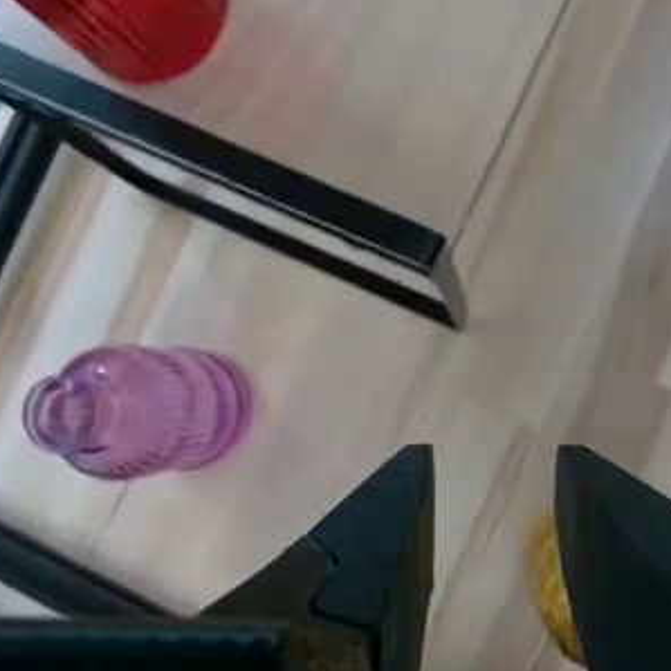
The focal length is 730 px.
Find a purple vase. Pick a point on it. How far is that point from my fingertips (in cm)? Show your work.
Where the fingertips would meet: at (504, 479), depth ≈ 11.0 cm
Purple vase: at (142, 411), depth ≈ 30.7 cm
Ahead = object depth - fingertip depth = 30.7 - 11.0 = 19.7 cm
Right of the fingertips ≈ -13.5 cm
Down from the fingertips ≈ 0.6 cm
Straight-line distance = √(ahead² + right² + down²) = √(19.7² + (-13.5)² + 0.6²) = 23.9 cm
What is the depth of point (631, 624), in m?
0.077
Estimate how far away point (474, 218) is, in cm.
39.3
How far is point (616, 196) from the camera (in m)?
0.386
